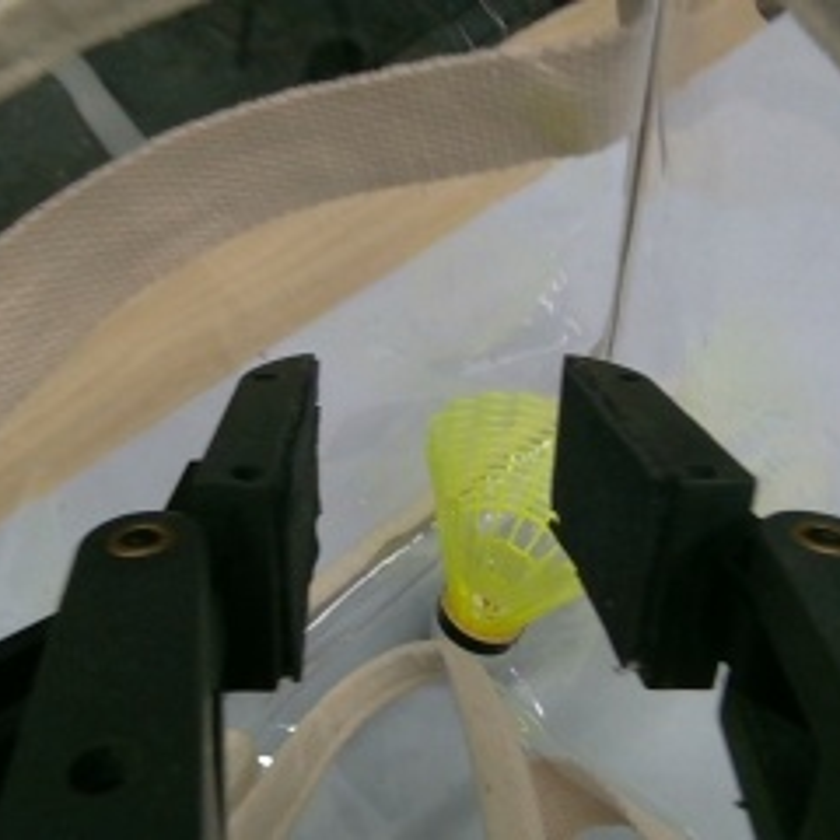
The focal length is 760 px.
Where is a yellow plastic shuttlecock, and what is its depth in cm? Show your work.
Pixel: (509, 568)
Opposite edges: (492, 393), (513, 640)
Size in the image = √((513 - 492)² + (640 - 393)²) = 248 px
Real size ≈ 6.9 cm
Distance = focal length · real size / size in the image = 760 · 6.9 / 248 = 21.1 cm
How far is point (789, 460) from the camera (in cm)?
26.0
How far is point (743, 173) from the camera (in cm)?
32.2
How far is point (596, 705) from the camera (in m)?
0.224
